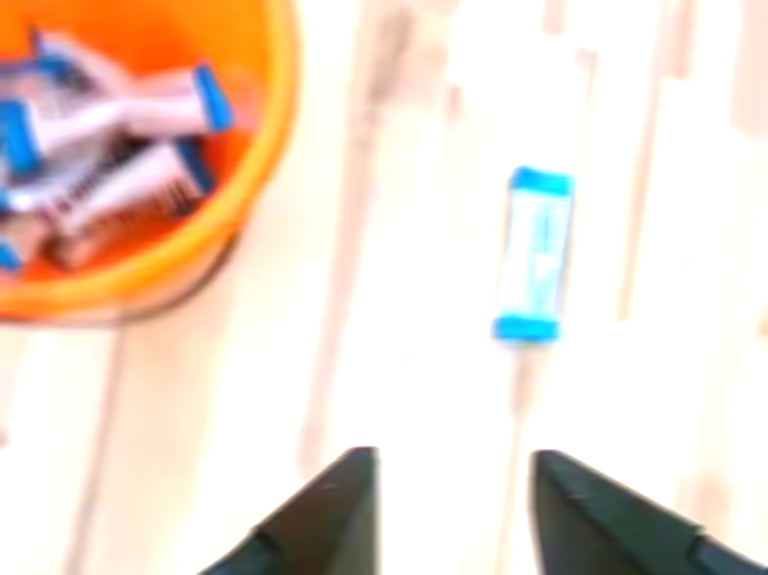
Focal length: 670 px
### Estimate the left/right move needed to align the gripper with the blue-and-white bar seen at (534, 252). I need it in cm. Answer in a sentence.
In the left-right direction, the blue-and-white bar seen at (534, 252) is displaced from the claw by 6.4 centimeters right.

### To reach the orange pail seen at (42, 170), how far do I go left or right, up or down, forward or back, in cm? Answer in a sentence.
The hand-frame displacement from the fingertips to the orange pail seen at (42, 170) is 15.5 centimeters left, 3.6 centimeters up and 18.3 centimeters forward.

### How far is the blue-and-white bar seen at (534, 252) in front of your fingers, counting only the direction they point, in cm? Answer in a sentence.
Counting only the direction the gripper points, the blue-and-white bar seen at (534, 252) is ahead of the jaw tips by 26.6 centimeters.

